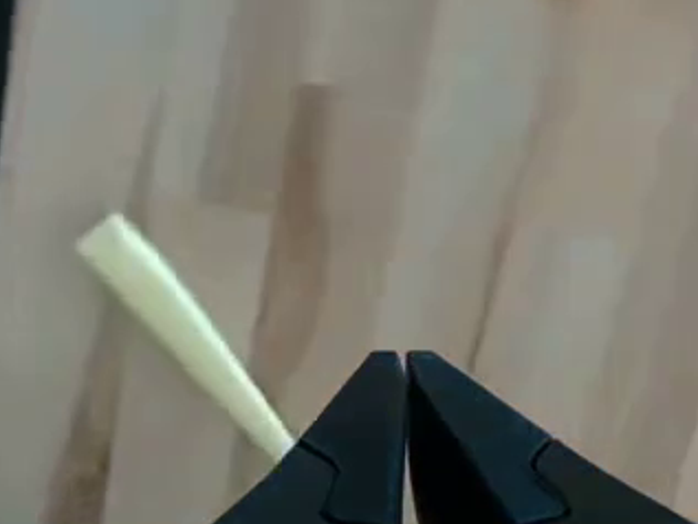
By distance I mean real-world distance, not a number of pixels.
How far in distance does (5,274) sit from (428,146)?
0.511 feet

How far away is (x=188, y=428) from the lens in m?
0.265

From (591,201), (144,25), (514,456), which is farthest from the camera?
(591,201)

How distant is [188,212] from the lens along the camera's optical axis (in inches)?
9.93

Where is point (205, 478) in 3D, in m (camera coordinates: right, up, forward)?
(-0.054, -0.081, 0.268)

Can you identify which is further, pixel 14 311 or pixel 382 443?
pixel 14 311

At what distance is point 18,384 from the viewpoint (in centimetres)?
25.8

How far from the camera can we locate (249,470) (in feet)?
0.882

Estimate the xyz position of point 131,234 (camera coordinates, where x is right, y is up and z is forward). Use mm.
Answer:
(-75, 10, 248)

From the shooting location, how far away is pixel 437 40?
9.79 inches

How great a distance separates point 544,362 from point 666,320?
0.049m

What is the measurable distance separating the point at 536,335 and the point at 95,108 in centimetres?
17.7

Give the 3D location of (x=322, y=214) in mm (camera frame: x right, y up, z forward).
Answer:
(-9, 17, 256)

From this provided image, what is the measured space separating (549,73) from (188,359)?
16.3cm

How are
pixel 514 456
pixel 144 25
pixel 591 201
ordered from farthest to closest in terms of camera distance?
pixel 591 201
pixel 144 25
pixel 514 456

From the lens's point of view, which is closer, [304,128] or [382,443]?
[382,443]

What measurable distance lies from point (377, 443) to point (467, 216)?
7.59 inches

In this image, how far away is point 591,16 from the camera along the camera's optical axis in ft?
0.823

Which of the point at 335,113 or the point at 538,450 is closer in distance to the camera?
the point at 538,450

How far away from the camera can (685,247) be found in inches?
10.52

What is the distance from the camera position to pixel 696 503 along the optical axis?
0.284 metres

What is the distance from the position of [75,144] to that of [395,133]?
0.362 ft

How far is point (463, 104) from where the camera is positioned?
253mm
